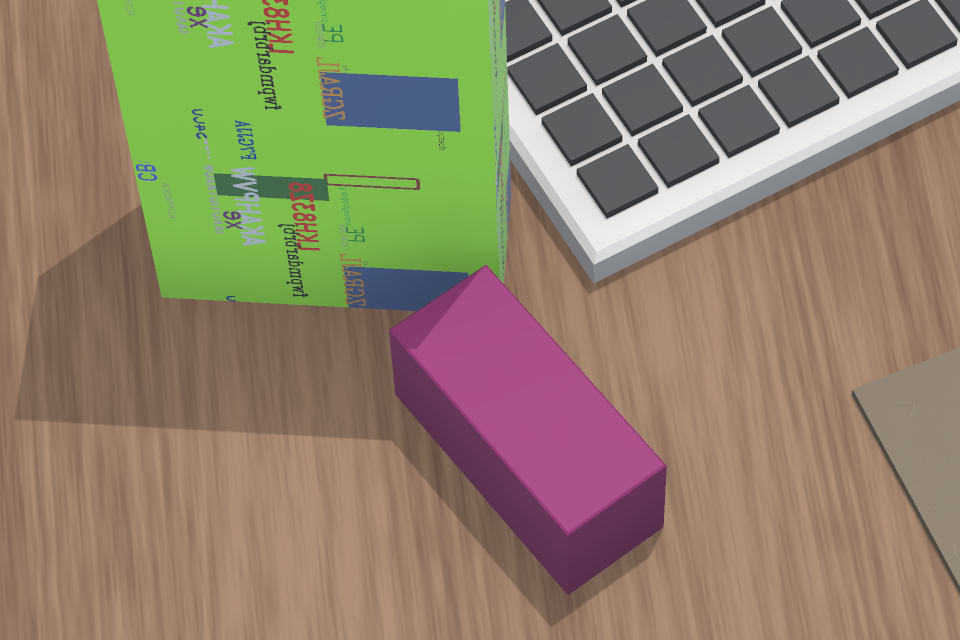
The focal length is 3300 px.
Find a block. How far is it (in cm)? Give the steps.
Location: (528, 429)
Edge pixels: (424, 306), (632, 548)
Apparent size = sqrt((632 - 424)^2 + (548 - 306)^2) = 319 px
Physical size: about 8.2 cm
Distance = focal length * physical size / apparent size = 3300 * 8.2 / 319 = 84.8 cm
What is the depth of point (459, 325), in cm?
83.9
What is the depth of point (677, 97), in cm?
89.8
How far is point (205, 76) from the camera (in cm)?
79.1
